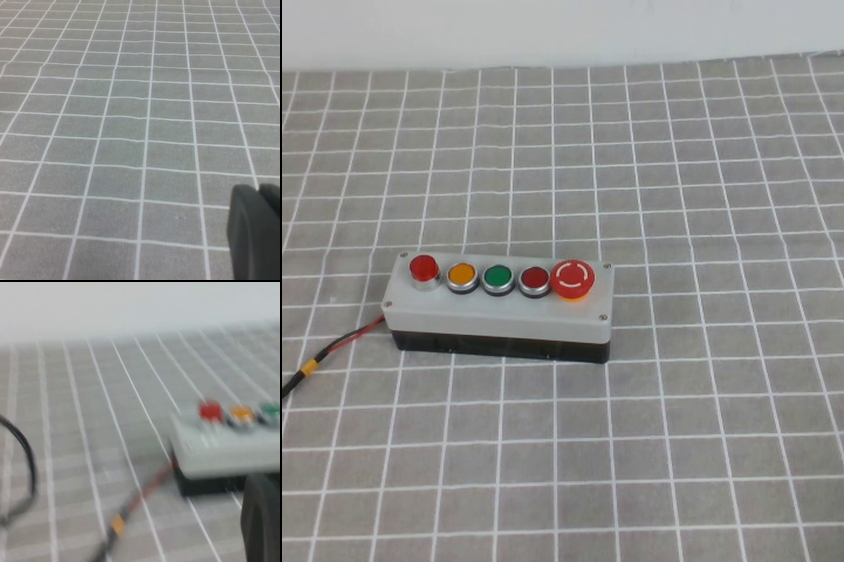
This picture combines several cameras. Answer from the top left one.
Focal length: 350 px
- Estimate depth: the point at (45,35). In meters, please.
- about 0.527 m
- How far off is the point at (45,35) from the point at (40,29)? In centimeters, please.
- about 2.4 cm
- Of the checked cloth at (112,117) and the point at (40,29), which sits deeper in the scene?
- the point at (40,29)
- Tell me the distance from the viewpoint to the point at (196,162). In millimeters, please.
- about 315 mm
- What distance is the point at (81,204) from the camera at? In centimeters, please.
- about 27.6 cm
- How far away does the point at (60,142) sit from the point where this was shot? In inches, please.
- about 13.3 in
